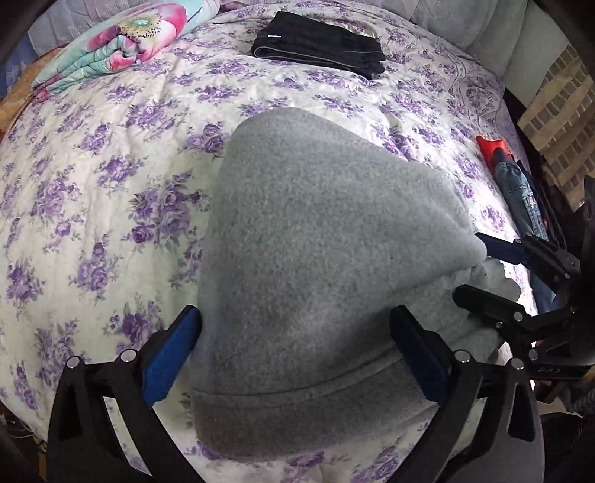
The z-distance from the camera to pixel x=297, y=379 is 9.1 cm.
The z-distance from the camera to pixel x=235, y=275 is 10.5 cm.
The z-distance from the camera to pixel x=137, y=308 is 12.6 cm.
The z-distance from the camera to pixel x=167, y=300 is 13.4 cm.
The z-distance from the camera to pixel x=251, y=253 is 10.7 cm.
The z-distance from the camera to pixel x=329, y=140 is 14.0 cm.
